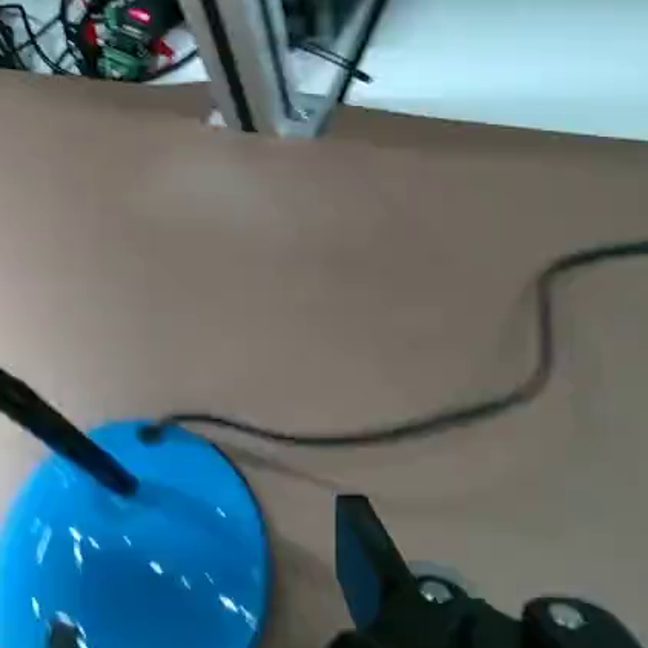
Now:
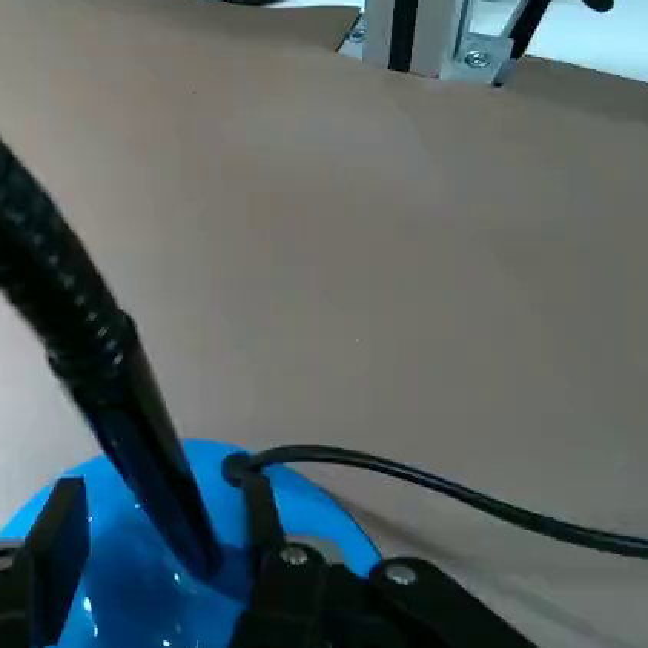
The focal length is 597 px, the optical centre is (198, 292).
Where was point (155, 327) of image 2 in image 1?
[95, 351]
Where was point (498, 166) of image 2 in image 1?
[317, 199]
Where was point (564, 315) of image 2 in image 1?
[355, 304]
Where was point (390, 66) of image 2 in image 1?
[244, 128]
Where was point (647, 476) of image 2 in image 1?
[396, 403]
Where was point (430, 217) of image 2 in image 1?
[272, 245]
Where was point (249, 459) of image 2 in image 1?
[152, 430]
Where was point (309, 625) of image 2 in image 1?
on the gripper
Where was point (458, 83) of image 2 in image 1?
[291, 137]
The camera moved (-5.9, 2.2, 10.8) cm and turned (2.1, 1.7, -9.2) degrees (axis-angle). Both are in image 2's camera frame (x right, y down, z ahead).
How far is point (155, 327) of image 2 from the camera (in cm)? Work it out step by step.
In image 1: (95, 351)
Lens distortion: small
Corrected for the turn = (95, 351) rotated by (-2.1, -1.7, 9.2) degrees = (66, 355)
Shift in x = 66 - 155 = -89 px
Pixels from centre = 66 - 198 = -132 px
Depth = (focal length * move right - pixels from centre * move ahead) / shift = (597 * (-5.9) - (-132) * 10.8) / (-89) = (-3522.3 - (-1425.6)) / (-89) = -2096.7 / (-89) = 23.6 cm
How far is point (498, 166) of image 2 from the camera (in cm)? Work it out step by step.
In image 1: (317, 199)
Lens distortion: small
Corrected for the turn = (317, 199) rotated by (-2.1, -1.7, 9.2) degrees = (310, 240)
Shift in x = 310 - 498 = -188 px
Pixels from centre = 310 - 198 = 112 px
Depth = (focal length * move right - pixels from centre * move ahead) / shift = (597 * (-5.9) - 112 * 10.8) / (-188) = (-3522.3 - 1209.6) / (-188) = -4731.9 / (-188) = 25.2 cm
